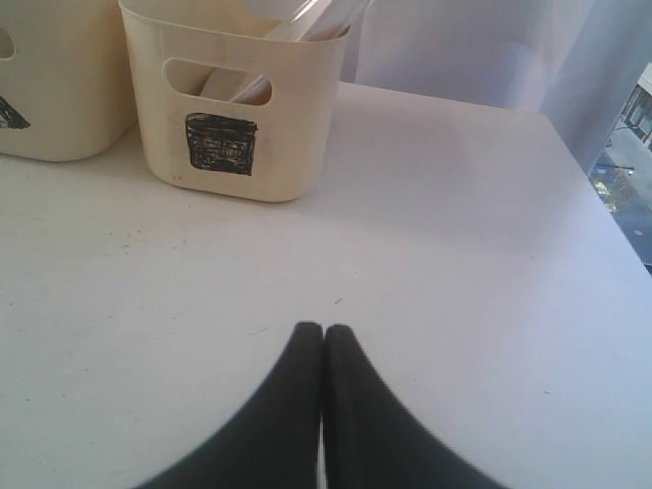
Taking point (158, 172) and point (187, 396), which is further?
point (158, 172)

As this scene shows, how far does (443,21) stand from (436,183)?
324 mm

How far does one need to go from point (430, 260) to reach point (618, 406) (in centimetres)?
15.8

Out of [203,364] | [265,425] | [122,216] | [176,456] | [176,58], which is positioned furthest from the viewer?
[122,216]

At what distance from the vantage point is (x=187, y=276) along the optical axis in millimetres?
361

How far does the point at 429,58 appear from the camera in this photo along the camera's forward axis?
2.432 ft

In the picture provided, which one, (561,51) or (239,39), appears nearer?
(239,39)

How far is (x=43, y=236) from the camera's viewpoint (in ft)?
1.243

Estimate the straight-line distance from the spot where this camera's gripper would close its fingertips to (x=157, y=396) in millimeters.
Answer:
199

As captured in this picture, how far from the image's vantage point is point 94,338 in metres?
0.309

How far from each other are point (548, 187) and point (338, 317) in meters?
0.299

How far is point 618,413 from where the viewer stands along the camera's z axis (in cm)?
30.7

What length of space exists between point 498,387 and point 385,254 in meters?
0.134

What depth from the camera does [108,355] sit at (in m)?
0.300

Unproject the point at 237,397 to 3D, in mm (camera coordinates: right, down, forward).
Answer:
(-49, 99, 287)

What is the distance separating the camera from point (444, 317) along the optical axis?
35.6 centimetres

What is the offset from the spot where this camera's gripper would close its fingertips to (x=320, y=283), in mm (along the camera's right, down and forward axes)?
(-5, 11, 250)

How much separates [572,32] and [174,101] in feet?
1.964

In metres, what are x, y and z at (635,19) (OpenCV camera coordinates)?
(0.423, -0.277, 0.690)

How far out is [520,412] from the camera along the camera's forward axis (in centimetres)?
30.1

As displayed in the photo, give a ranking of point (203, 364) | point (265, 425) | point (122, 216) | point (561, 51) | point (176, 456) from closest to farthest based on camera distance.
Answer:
1. point (265, 425)
2. point (176, 456)
3. point (203, 364)
4. point (122, 216)
5. point (561, 51)

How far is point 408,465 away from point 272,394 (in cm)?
2.9

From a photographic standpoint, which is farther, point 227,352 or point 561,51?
point 561,51

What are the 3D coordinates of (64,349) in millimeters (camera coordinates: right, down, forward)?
(-154, 75, 300)

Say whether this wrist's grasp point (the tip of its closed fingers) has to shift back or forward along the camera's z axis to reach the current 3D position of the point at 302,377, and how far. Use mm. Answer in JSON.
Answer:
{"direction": "back", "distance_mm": 31}

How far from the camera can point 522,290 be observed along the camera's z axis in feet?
1.271

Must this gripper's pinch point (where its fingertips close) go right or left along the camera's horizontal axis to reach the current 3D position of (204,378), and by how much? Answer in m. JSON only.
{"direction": "left", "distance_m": 0.072}
